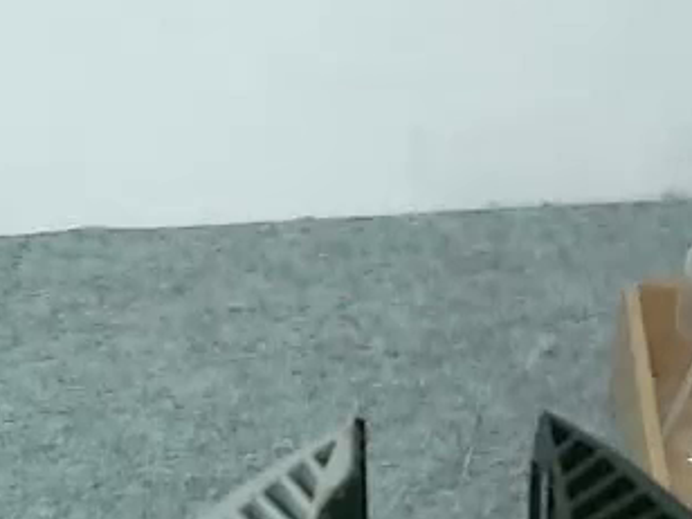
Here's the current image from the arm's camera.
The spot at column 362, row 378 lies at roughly 0.40 m from the camera.
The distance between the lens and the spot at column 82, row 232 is 0.49 m.
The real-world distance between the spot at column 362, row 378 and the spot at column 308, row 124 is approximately 0.15 m.
